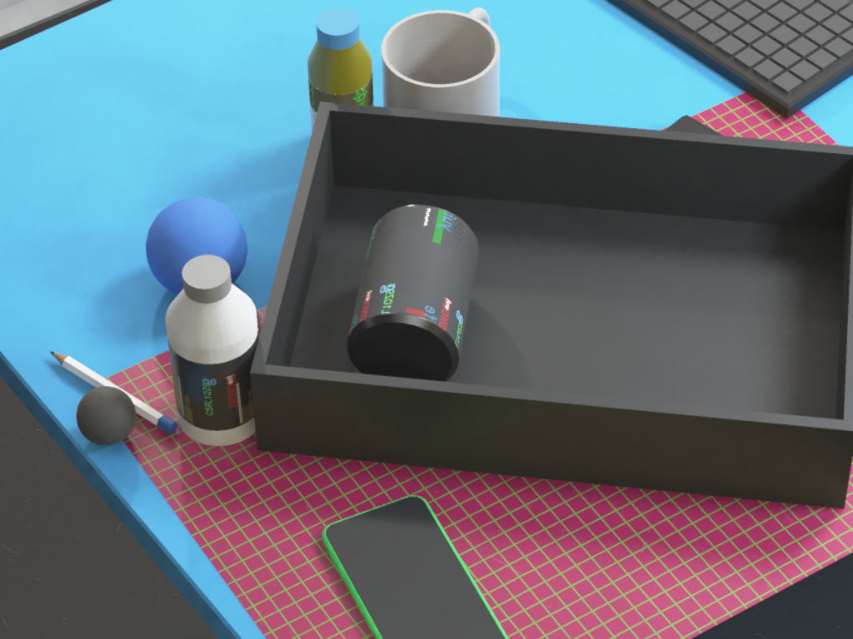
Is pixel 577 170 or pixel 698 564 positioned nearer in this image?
pixel 698 564

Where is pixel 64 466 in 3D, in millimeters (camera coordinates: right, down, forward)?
(-356, 145, 2541)

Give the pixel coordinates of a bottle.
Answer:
(212, 354)

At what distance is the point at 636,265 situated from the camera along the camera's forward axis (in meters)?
1.794

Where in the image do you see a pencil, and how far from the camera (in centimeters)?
(101, 381), 171.7 centimeters

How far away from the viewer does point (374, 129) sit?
1809 millimetres

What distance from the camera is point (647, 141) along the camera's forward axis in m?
1.781

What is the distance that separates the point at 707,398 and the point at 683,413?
0.108 m

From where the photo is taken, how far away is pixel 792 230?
181.5 cm

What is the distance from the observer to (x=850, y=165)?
5.806ft

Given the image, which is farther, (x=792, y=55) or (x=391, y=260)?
(x=792, y=55)

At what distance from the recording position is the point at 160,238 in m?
1.741

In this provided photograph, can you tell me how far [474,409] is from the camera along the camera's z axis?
1626mm

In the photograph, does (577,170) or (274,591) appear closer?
(274,591)

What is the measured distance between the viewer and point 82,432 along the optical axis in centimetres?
167.3

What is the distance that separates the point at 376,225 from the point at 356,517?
0.220 m

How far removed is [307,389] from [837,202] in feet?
1.361

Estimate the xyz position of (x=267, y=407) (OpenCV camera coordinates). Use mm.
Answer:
(-101, 56, 1652)

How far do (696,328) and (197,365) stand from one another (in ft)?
1.146
